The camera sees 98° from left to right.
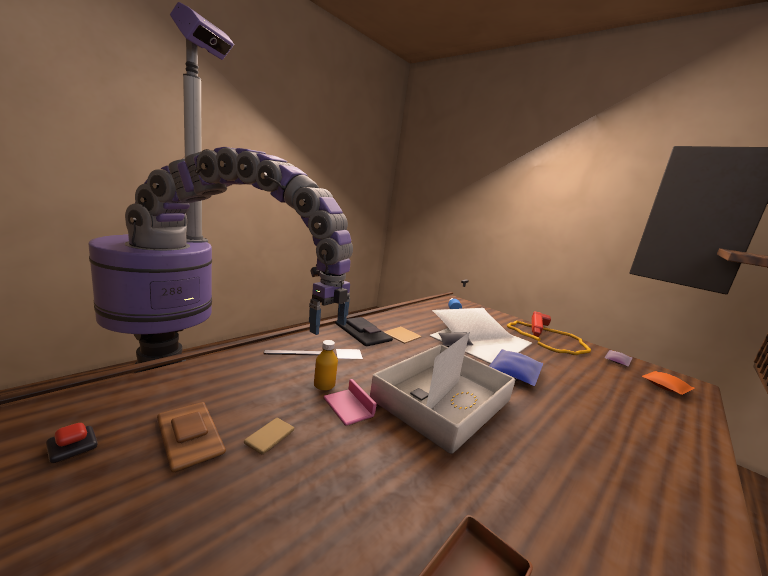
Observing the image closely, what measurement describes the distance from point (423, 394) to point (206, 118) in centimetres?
226.0

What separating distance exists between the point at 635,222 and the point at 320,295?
2.425 metres

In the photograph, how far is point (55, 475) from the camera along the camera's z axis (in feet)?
1.980

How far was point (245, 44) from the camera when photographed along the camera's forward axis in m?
2.230

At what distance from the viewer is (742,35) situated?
1884 millimetres

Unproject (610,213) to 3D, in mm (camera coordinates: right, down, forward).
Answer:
(1623, -534, 2386)

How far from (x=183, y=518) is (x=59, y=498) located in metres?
0.215

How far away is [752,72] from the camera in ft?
6.150

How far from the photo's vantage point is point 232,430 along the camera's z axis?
0.768 meters

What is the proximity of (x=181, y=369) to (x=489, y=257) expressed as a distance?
8.613 ft

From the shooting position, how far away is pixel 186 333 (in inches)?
97.65

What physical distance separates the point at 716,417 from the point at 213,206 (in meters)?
2.836

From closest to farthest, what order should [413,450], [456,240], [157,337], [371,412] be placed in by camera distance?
1. [413,450]
2. [371,412]
3. [157,337]
4. [456,240]

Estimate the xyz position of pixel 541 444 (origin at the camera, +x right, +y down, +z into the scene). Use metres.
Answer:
(0.412, 0.409, 0.871)

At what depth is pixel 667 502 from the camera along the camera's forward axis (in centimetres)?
74.1

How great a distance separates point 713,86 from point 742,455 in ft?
7.415

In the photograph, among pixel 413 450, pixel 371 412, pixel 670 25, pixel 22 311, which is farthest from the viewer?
pixel 670 25

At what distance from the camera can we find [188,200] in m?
1.010

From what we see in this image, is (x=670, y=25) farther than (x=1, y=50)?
Yes

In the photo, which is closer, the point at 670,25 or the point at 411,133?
the point at 670,25

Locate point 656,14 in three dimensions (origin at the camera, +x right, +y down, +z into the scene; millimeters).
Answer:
(1678, -1684, 2052)

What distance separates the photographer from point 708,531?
683 millimetres
